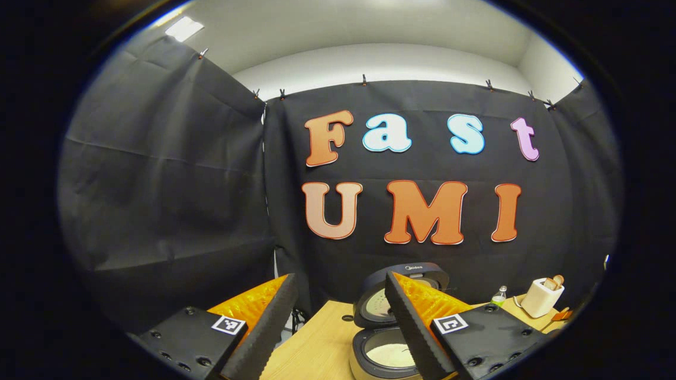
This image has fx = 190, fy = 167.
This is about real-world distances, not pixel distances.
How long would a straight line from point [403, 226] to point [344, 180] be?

Measured point to point, point [403, 226] and point [344, 180] are 0.372 m apart.

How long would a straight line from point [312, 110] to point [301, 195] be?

Measured point to point, point [312, 110] and point [301, 195] are 0.572 m apart.

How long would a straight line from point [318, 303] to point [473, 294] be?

Measured point to point, point [318, 303] and point [473, 294] are 0.945 m apart.

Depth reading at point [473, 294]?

The camera is separated from point [473, 294] by 0.624 m.

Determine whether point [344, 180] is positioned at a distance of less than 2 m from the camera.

Yes.

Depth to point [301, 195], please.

As far as I can tell, point [301, 195] is 1.034 m from the camera.

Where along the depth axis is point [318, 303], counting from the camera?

From where the picture was taken, point [318, 303] is about 1.029 m away.

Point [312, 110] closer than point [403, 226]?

No.

